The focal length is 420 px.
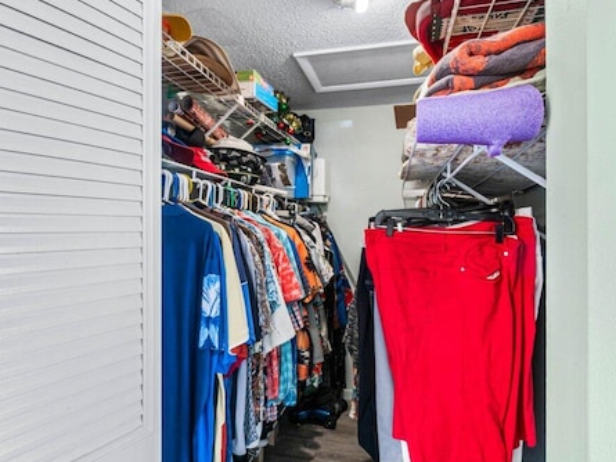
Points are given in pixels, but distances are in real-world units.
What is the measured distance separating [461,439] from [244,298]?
765mm

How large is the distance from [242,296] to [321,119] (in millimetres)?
2212

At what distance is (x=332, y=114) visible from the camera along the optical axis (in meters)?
3.30

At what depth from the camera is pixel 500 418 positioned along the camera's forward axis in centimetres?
114

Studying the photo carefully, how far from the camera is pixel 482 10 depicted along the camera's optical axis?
3.37ft

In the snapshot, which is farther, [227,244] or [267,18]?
[267,18]

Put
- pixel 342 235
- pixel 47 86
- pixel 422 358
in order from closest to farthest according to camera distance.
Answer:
pixel 47 86, pixel 422 358, pixel 342 235

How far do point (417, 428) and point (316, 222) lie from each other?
189cm

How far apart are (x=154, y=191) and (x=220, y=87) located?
1.04 meters

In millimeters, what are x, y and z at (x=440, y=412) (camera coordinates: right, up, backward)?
(364, -500, -1180)

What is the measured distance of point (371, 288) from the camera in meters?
1.39

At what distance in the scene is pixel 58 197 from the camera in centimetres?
67

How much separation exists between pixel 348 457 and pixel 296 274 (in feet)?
3.85

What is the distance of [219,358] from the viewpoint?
1.35m

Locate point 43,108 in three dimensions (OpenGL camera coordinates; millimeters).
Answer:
(-410, 190, -646)

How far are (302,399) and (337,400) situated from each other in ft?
1.04

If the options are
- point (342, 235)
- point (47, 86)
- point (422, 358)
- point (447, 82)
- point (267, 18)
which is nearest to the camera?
point (47, 86)

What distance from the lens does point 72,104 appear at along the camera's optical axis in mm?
694

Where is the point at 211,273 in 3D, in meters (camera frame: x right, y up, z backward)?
(-0.31, -0.14, -1.36)

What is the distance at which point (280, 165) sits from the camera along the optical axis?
2735mm

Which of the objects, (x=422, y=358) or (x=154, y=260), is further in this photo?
(x=422, y=358)

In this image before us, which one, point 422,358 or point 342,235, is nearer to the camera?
point 422,358

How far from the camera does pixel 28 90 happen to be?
0.62m
